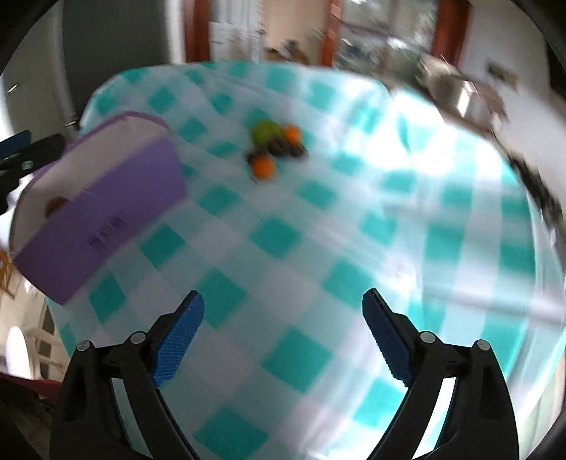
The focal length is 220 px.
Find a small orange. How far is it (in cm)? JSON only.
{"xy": [262, 166], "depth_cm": 34.8}
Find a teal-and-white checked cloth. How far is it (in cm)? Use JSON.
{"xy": [402, 203], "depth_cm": 32.3}
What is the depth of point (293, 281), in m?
0.253
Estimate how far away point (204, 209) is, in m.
0.313
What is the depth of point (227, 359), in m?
0.190
